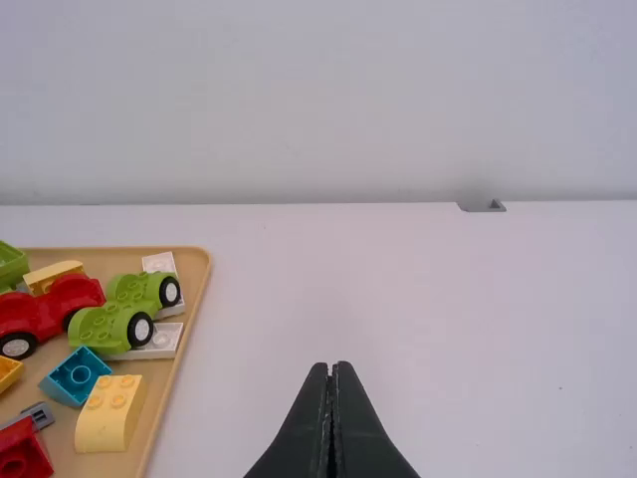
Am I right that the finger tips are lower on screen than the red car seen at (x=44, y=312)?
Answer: Yes.
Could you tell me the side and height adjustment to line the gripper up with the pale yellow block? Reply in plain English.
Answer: 0.15 m to the left and 0.15 m down.
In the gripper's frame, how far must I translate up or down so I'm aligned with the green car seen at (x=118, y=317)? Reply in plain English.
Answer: In the gripper frame, the vertical correction needed to align with the green car seen at (x=118, y=317) is 0.12 m down.
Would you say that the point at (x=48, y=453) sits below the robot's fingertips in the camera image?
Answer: Yes.
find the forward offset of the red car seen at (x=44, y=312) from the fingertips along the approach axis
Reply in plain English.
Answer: Roughly 0.21 m ahead of the tips.
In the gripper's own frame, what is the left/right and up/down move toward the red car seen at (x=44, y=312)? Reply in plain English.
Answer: The sideways and vertical offset from the gripper's axis to the red car seen at (x=44, y=312) is 0.25 m to the left and 0.13 m down.
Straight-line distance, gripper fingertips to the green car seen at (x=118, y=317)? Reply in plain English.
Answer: That's about 0.27 m.
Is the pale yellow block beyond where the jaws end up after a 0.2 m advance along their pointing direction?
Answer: no
